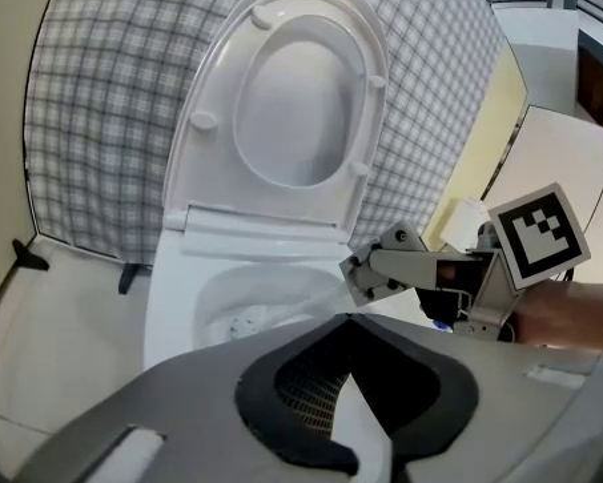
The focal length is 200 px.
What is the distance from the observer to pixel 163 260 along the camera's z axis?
0.881 ft

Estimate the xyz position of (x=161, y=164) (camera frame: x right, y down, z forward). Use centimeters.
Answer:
(-41.4, -20.6, 51.5)

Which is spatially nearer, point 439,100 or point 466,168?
point 439,100

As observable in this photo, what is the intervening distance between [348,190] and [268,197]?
0.175 m

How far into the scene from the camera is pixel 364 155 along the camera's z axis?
0.384 m

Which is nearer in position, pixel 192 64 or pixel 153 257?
pixel 192 64

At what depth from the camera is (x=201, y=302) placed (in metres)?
0.262

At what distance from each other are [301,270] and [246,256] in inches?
4.06

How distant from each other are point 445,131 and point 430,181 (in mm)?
283

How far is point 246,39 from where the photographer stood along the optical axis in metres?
0.214

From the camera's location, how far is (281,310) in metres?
0.430

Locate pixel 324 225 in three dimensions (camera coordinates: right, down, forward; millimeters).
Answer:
(50, -35, 444)

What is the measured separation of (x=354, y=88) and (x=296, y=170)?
0.217 meters

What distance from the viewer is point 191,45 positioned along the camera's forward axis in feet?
1.143

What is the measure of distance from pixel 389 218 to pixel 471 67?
0.940 m

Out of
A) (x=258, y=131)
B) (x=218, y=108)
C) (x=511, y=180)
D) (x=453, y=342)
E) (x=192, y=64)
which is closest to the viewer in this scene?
(x=453, y=342)

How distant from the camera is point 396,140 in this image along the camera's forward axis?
0.689m

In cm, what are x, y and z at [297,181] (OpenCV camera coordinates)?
(-1.0, -12.6, 41.3)

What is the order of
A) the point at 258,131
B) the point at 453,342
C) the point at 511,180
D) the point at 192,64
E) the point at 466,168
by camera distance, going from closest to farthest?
1. the point at 453,342
2. the point at 258,131
3. the point at 192,64
4. the point at 466,168
5. the point at 511,180

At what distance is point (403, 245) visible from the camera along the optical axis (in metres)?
0.191

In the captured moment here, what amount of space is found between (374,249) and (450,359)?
168 mm

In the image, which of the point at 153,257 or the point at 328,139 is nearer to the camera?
the point at 328,139

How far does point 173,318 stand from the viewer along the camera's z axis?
21.2 centimetres
